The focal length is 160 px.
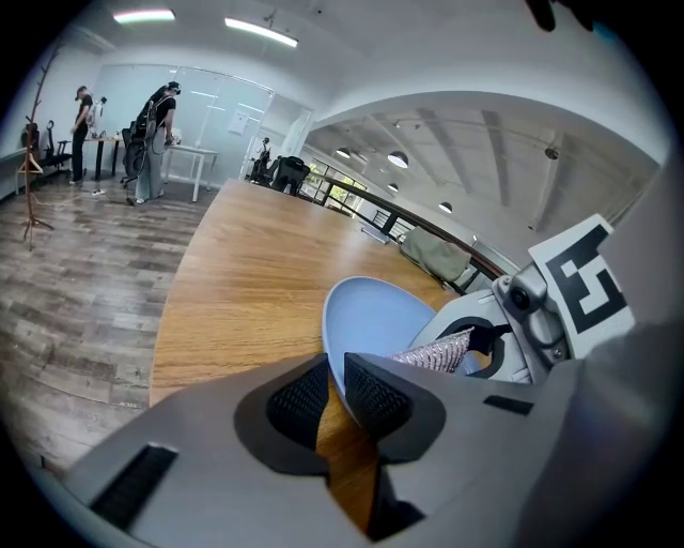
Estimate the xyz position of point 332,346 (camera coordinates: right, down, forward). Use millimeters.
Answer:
(-6, 71, 150)

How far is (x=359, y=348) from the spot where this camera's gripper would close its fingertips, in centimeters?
5.9

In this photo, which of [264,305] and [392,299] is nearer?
[264,305]

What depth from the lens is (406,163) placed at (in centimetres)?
297.5

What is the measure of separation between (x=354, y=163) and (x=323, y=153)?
4.139 feet

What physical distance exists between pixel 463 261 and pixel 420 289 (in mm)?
371

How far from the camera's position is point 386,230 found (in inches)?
50.44

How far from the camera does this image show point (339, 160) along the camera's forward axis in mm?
5553

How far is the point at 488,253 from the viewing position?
4704mm

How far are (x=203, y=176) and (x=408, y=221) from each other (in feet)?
11.818

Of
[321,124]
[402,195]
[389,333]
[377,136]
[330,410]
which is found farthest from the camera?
[402,195]

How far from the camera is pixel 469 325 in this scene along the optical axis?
4.32 inches

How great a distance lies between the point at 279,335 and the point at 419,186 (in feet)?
23.783

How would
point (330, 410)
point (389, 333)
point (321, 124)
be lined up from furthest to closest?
point (321, 124) → point (389, 333) → point (330, 410)

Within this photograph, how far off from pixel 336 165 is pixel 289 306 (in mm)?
6945

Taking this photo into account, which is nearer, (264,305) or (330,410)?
(330,410)

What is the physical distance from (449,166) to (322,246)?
233.79 inches

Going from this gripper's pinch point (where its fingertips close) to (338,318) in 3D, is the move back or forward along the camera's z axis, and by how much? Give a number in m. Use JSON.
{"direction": "forward", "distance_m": 0.070}

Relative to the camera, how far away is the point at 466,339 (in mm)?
103

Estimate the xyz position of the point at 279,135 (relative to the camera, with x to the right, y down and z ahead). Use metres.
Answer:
(-1.885, -4.366, 3.960)

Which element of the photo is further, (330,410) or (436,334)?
(436,334)

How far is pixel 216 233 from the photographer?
0.708 feet

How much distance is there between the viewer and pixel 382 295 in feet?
0.848

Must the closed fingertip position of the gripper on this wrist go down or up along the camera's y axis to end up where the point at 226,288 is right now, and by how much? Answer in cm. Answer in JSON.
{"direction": "up", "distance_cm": 3.8}

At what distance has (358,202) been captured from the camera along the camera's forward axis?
6.093m

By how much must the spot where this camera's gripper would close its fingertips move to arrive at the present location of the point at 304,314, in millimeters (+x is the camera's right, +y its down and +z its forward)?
(-48, -8, 65)

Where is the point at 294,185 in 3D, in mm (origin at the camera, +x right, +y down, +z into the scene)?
(-723, -1422, 2350)
